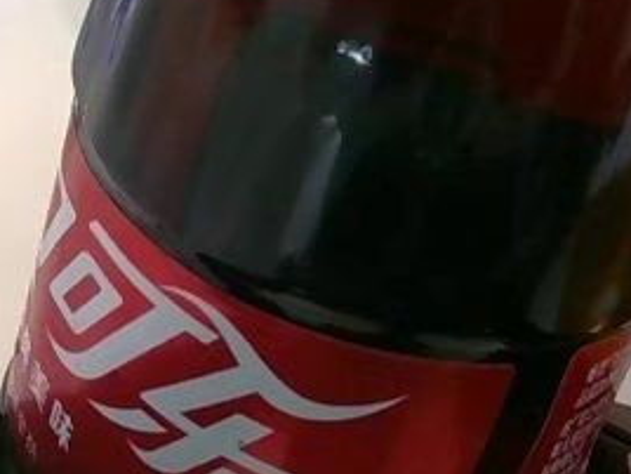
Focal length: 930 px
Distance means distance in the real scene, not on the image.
Prompt: Please compute the straight-line distance between the spot at pixel (142,53) and the spot at pixel (587,354).
Response: 37 mm

Prompt: Report the depth value at the spot at pixel (88,321).
Response: 69 mm

Prompt: Work out how far the spot at pixel (45,463) is from the camera's viewpoint.
Response: 75 mm

Prompt: What's the 3D distance the spot at pixel (281,404) to the spot at pixel (170,392)?
Response: 8 mm

Prompt: Looking at this photo, what's the depth of the spot at pixel (170,392)?
Response: 65 mm

